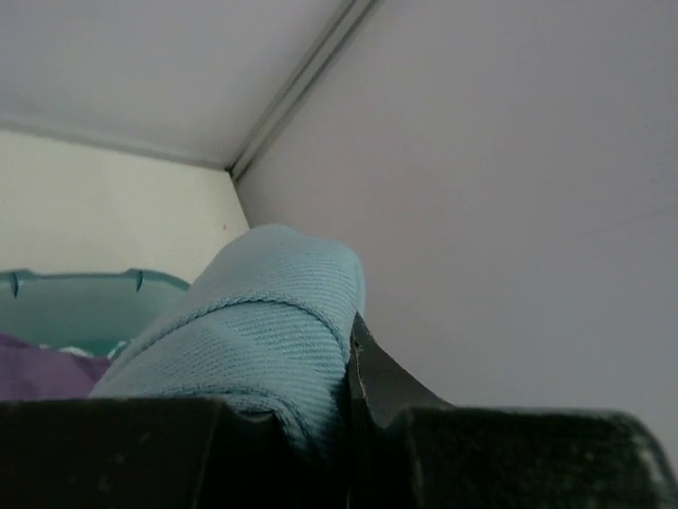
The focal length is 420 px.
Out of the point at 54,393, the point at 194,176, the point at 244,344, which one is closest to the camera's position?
the point at 244,344

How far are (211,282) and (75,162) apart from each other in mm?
531

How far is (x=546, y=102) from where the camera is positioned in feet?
1.375

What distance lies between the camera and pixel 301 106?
2.141ft

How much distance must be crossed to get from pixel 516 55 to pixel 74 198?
532 mm

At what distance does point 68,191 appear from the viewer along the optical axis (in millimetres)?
497

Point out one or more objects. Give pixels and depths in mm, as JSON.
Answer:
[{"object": "light blue trousers", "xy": [255, 319], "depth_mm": 95}]

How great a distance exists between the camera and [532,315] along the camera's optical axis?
0.426m

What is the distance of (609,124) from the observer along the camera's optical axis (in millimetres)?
383

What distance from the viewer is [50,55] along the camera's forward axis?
0.469 metres

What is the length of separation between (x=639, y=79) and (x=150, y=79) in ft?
1.815

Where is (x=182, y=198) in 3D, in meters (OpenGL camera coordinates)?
(-0.232, 0.088, -0.614)

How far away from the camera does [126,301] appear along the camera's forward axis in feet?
1.314

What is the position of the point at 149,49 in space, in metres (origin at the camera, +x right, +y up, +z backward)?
(-0.235, 0.260, -0.511)

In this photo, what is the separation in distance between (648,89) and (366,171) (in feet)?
1.034

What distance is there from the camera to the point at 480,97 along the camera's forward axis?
18.26 inches

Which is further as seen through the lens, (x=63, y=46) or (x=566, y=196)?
(x=63, y=46)

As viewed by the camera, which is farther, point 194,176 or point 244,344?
point 194,176
